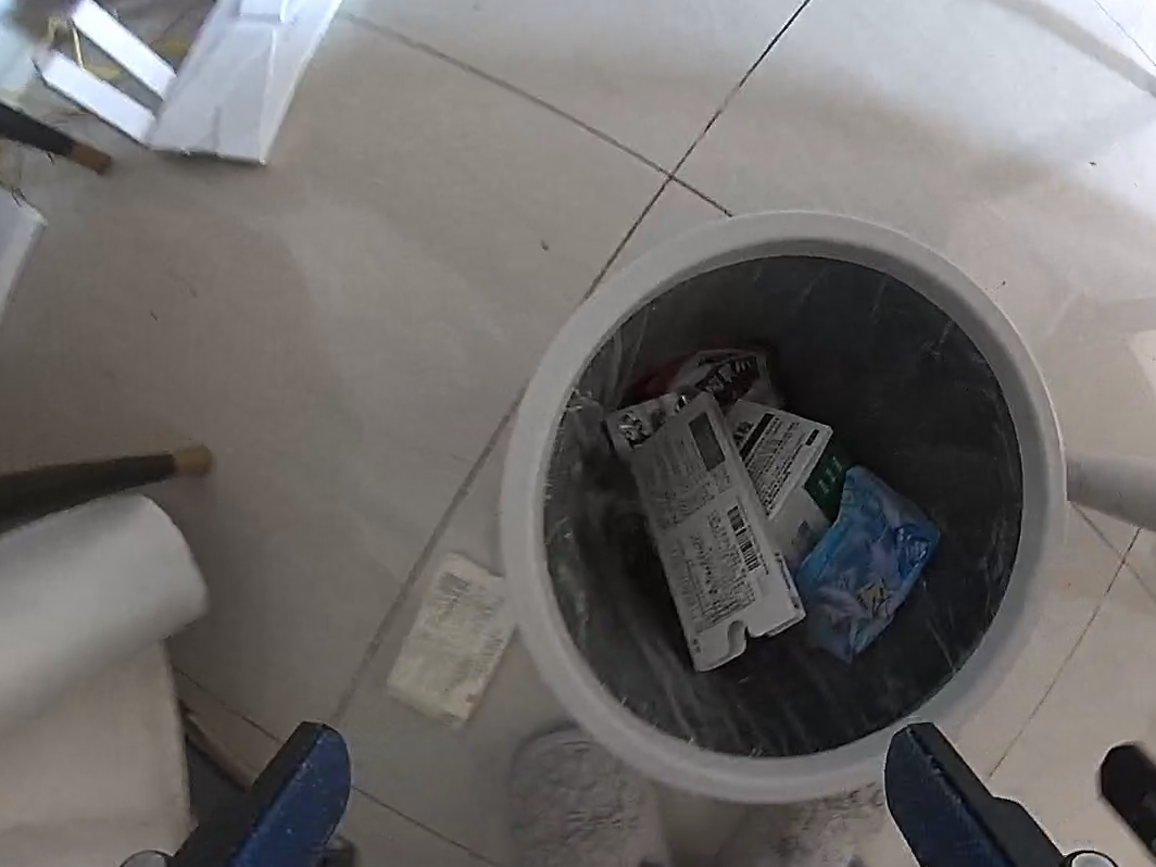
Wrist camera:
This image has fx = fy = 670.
Tapping the crumpled blue wrapper located at (869,564) on its left edge sends it which way, toward the centre or away from the centre of the image?

Away from the centre.

Is it a mistake to try to cover the printed paper scrap located at (456,640) with a cloth cut exactly to the outline of the white round trash bin located at (1032,406)?

No.

Towing the printed paper scrap located at (456,640) and the crumpled blue wrapper located at (869,564) away from the lens together, is the printed paper scrap located at (456,640) the trailing one?

No.

If the camera fired its flash, would the crumpled blue wrapper located at (869,564) catch less of that light than the printed paper scrap located at (456,640)?

No.

